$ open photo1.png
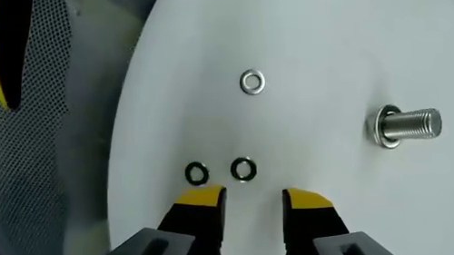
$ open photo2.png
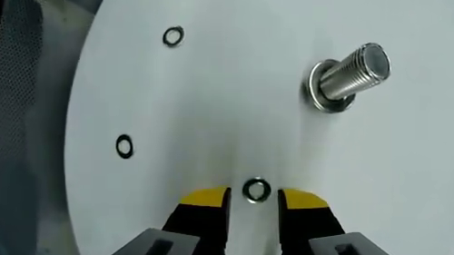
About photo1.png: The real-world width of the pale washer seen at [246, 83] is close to 19 mm.
